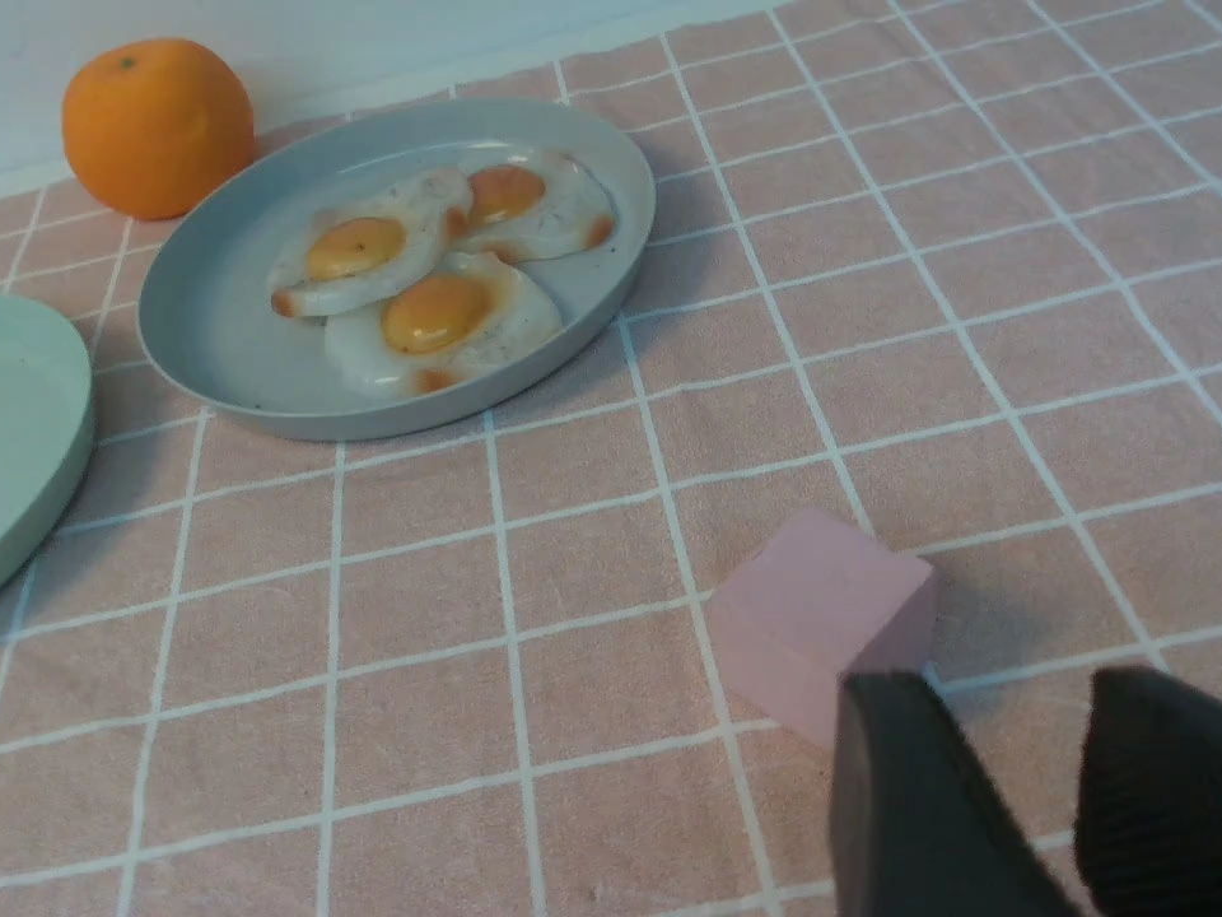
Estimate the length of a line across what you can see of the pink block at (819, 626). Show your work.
Real span ≈ 4.8 cm
Endpoints: (743, 698), (897, 553)
Span in the image = √((897 − 743)² + (698 − 553)²) = 212 px
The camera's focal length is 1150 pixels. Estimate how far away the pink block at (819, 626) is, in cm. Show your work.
Distance from the camera = focal length × real span ÷ span in the image = 1150 × 4.8 ÷ 212 = 26.0 cm
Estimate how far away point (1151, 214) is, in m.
0.364
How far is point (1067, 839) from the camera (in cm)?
23.3
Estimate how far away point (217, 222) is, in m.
0.452
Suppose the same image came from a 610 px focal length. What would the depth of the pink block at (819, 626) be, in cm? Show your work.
Distance from the camera = focal length × real span ÷ span in the image = 610 × 4.8 ÷ 212 = 13.8 cm
